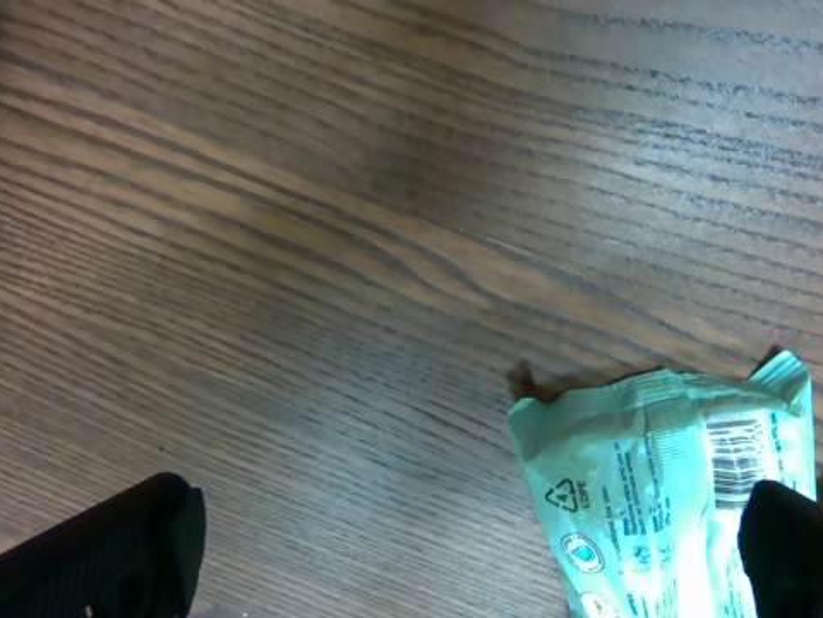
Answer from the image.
left/right shift for the teal packet - Right by 5 centimeters
TCP advance needed to reach the teal packet - 4 centimeters
